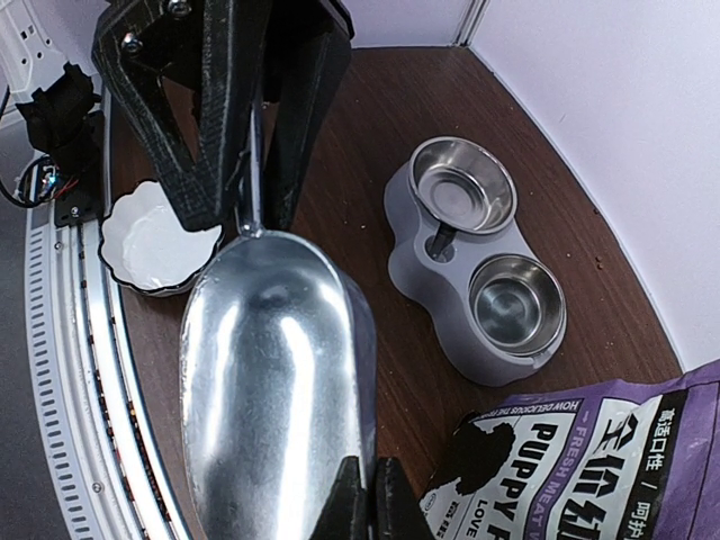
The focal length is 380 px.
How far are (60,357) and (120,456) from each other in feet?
0.408

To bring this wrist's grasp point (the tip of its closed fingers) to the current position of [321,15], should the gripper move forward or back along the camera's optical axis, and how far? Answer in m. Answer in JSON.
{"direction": "forward", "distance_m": 0.019}

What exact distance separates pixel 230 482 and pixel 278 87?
0.413ft

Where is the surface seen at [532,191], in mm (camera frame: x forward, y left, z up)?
(544, -258, 117)

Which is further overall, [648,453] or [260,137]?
[648,453]

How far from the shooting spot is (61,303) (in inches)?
12.88

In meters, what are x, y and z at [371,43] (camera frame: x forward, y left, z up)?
(0.671, -0.013, 0.446)

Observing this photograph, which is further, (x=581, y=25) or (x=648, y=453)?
(x=581, y=25)

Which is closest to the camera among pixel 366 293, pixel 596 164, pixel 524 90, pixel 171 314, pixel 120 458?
pixel 120 458

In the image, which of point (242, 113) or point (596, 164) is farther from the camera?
point (596, 164)

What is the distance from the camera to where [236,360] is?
10.2 centimetres

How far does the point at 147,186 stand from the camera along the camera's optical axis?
14.56 inches

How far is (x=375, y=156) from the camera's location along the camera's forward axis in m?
0.504

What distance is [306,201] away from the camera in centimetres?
45.0

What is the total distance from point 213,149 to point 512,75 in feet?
2.524

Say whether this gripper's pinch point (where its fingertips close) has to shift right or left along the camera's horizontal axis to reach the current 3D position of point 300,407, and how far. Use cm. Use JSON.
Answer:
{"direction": "left", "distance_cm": 1.9}

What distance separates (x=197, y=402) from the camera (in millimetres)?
95

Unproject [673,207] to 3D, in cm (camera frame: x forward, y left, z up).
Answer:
(45.6, -48.0, 9.4)

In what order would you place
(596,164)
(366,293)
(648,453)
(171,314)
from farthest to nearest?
(596,164) > (366,293) > (171,314) > (648,453)

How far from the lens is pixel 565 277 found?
484 millimetres

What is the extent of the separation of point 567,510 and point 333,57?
230 mm

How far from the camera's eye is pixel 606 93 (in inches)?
19.81

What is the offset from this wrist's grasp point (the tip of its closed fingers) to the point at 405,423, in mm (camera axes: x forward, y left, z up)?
(267, -38, -101)

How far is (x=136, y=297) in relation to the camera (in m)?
0.355

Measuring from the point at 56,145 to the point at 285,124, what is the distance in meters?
0.406

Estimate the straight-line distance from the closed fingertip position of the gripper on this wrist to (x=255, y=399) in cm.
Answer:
3.7

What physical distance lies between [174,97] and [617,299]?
28.97 inches
